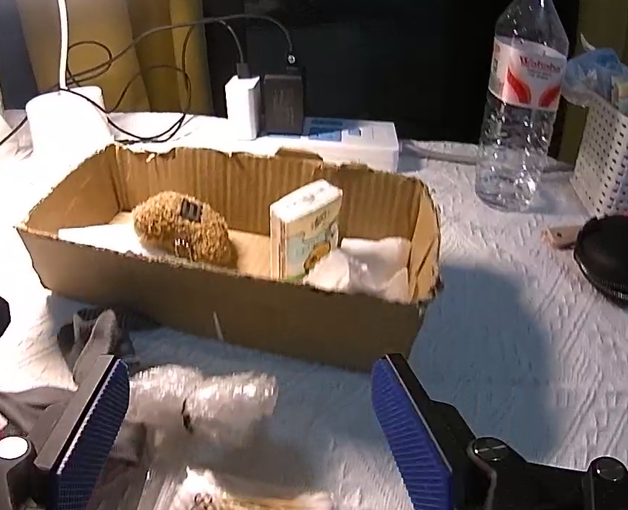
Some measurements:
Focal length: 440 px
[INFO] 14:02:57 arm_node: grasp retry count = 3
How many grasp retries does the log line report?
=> 3 retries
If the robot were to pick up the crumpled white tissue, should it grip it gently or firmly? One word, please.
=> Gently
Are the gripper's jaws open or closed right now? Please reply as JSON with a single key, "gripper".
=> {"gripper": "open"}
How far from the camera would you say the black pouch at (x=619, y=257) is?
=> 0.287 m
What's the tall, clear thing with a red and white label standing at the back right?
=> A plastic bottle
